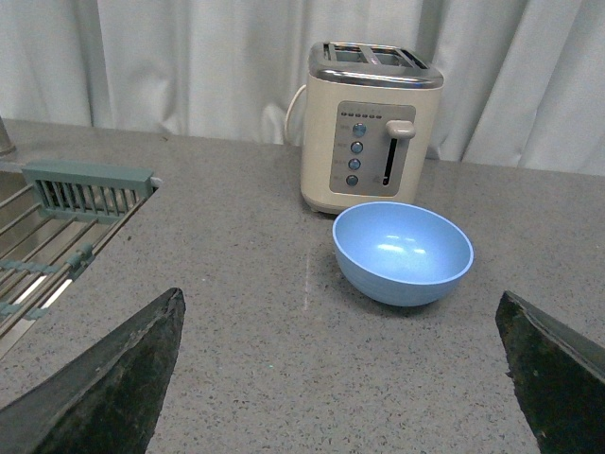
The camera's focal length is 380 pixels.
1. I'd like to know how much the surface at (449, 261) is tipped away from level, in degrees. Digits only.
68
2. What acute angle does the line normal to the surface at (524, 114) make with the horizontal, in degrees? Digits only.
8
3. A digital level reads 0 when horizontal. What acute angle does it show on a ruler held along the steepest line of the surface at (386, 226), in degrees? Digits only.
65
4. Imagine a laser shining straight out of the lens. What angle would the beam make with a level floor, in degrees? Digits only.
32
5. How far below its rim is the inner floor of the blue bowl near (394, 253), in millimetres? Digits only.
52
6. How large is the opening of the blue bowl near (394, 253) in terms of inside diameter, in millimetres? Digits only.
132
